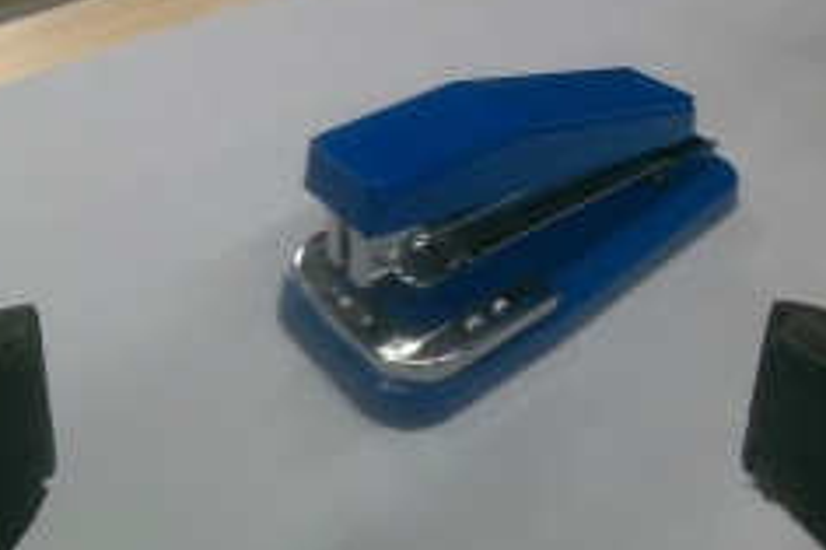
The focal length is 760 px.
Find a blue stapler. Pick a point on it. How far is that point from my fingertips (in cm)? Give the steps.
Where the fingertips would meet: at (384, 338), depth: about 11.4 cm
Blue stapler: at (512, 190), depth: about 16.9 cm
Ahead = object depth - fingertip depth = 16.9 - 11.4 = 5.5 cm
Right of the fingertips: about 3.3 cm
Down from the fingertips: about -2.9 cm
Straight-line distance = sqrt(ahead^2 + right^2 + down^2) = sqrt(5.5^2 + 3.3^2 + (-2.9)^2) = 7.0 cm
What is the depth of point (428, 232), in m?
0.17
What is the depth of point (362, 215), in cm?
14.9
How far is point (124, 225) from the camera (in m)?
0.23
